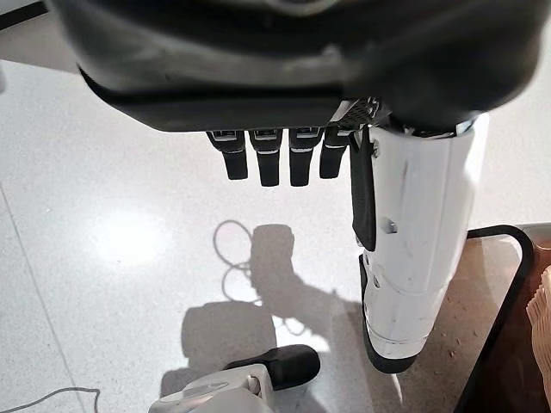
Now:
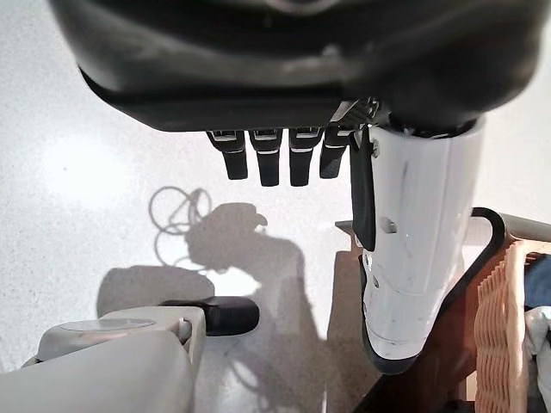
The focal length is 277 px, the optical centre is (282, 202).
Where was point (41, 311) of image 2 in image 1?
[125, 396]
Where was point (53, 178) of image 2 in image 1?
[111, 272]
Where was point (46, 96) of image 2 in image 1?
[90, 202]
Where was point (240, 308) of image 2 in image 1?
[298, 356]
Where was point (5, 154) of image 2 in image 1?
[69, 261]
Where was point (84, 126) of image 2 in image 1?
[126, 220]
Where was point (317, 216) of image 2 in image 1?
[350, 245]
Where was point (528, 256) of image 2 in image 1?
out of view
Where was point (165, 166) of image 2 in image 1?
[200, 236]
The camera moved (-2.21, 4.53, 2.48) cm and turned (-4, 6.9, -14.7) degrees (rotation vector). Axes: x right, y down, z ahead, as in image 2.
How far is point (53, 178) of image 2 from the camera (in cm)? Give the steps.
In image 1: (111, 272)
Lens distortion: small
Corrected for the turn = (111, 272) rotated by (4, -6.9, 14.7) degrees = (52, 204)
Shift in y = 204 − 178 = 26 px
Pixels from centre = 204 − 202 = 2 px
Depth = (focal length × move down − pixels from centre × move ahead) ÷ shift = (277 × 4.53 − 2 × 2.48) ÷ 26 = (1254.81 − 4.96) ÷ 26 = 1249.85 ÷ 26 = 48.1 cm
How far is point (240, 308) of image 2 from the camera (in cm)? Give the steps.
In image 1: (298, 356)
Lens distortion: small
Corrected for the turn = (298, 356) rotated by (4, -6.9, 14.7) degrees = (229, 328)
Shift in y = 328 − 308 = 20 px
Pixels from centre = 328 − 202 = 126 px
Depth = (focal length × move down − pixels from centre × move ahead) ÷ shift = (277 × 4.53 − 126 × 2.48) ÷ 20 = (1254.81 − 312.48) ÷ 20 = 942.33 ÷ 20 = 47.1 cm
